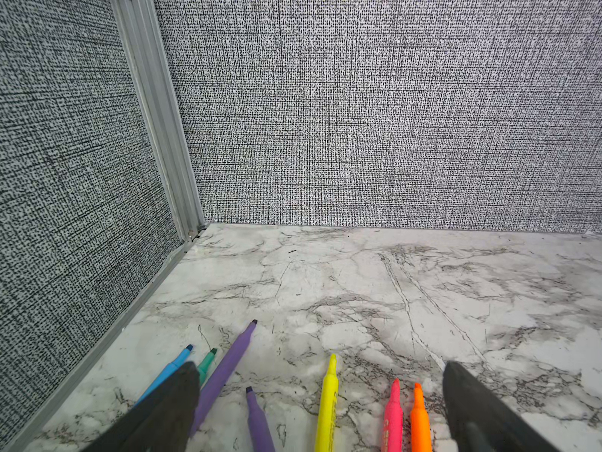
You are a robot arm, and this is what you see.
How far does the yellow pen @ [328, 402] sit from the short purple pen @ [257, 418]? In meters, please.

0.062 m

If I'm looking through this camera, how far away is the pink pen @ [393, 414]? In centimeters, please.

20.9 cm

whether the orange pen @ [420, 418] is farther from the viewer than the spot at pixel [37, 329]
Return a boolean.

false

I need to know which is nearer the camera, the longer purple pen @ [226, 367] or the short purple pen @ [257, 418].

the short purple pen

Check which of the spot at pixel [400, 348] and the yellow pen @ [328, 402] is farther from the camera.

the spot at pixel [400, 348]

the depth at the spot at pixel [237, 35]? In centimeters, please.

42.7 cm

